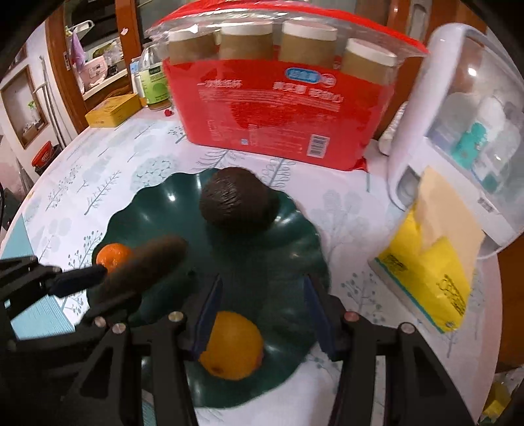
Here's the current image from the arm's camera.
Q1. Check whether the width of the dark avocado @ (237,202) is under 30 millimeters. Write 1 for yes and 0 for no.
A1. 0

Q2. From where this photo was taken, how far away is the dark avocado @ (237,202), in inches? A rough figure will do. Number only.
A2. 6

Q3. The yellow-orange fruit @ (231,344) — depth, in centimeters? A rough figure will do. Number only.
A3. 11

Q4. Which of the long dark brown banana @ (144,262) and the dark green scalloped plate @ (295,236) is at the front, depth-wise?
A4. long dark brown banana

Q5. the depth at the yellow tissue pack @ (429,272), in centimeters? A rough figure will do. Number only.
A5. 13

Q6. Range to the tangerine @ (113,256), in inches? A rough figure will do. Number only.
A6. 6

